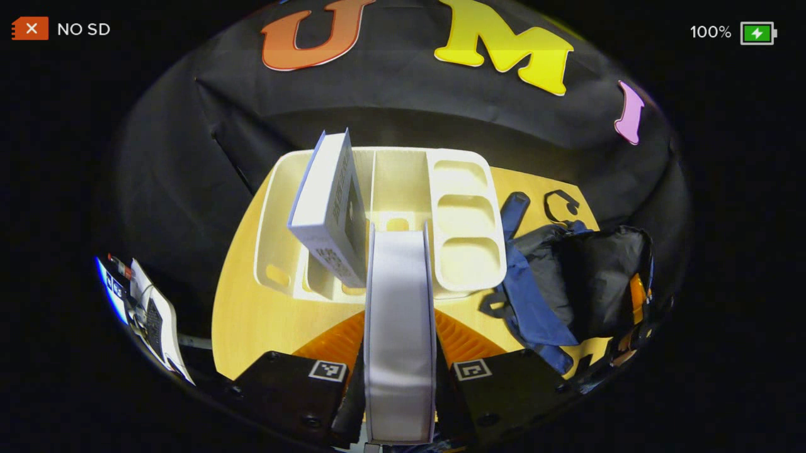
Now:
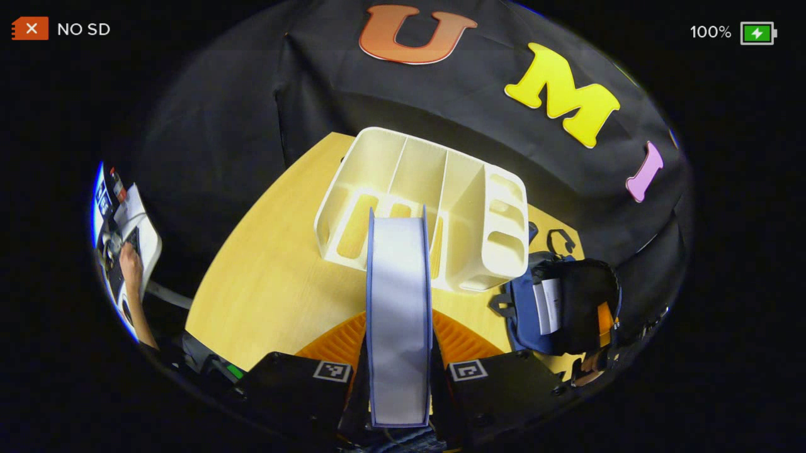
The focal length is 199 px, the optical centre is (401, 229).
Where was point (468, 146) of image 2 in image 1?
[420, 130]
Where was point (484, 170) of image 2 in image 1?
[426, 159]
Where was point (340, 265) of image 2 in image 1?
[308, 300]
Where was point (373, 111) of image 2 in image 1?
[309, 124]
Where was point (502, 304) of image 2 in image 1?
[497, 304]
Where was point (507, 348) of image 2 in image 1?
[511, 347]
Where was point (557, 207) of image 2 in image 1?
[547, 166]
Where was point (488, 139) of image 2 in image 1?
[438, 116]
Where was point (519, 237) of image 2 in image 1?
[487, 235]
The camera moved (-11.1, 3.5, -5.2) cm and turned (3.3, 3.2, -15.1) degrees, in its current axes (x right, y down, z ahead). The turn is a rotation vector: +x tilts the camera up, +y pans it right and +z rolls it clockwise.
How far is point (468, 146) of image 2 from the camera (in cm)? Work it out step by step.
Match in image 1: (420, 130)
Lens distortion: too large to triangulate
Depth by eye: about 53.3 cm
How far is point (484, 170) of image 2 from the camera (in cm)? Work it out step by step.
Match in image 1: (426, 159)
Lens distortion: too large to triangulate
Depth by eye: about 35.2 cm
